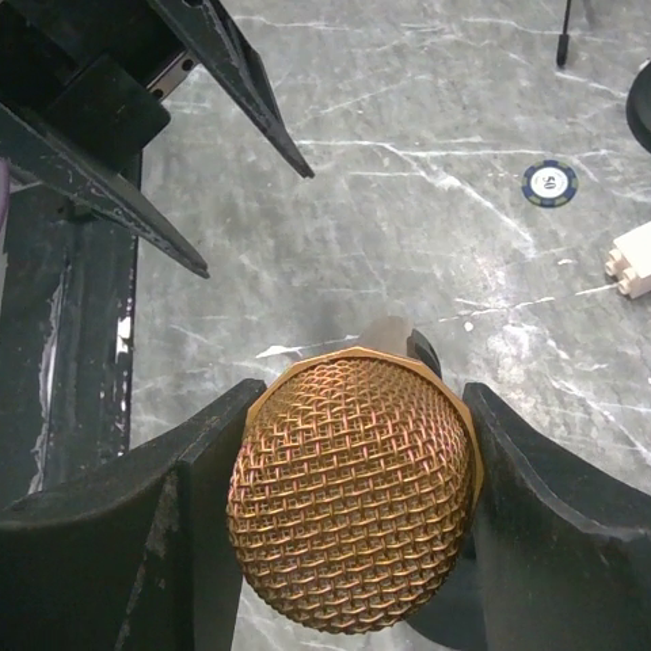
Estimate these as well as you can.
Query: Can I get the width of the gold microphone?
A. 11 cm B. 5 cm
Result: B
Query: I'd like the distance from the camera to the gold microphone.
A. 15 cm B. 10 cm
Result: B
